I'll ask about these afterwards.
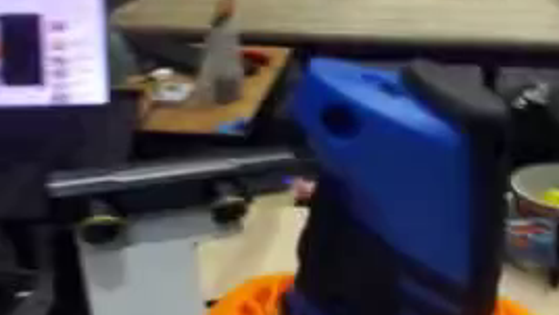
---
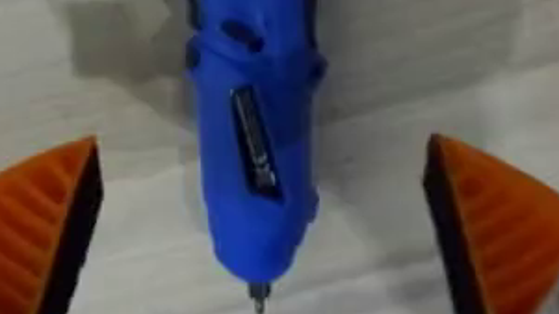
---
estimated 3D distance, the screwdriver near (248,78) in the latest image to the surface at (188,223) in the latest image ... 0.100 m
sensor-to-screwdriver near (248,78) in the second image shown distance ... 0.252 m
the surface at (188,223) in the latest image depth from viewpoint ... 0.325 m
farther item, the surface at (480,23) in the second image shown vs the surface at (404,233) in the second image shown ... the surface at (404,233) in the second image shown
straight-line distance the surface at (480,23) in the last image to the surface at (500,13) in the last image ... 0.009 m
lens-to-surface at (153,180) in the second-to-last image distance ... 0.380 m
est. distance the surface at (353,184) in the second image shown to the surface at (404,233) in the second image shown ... 0.039 m
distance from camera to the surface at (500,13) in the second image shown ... 0.294 m
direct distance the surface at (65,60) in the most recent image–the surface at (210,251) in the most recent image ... 0.115 m
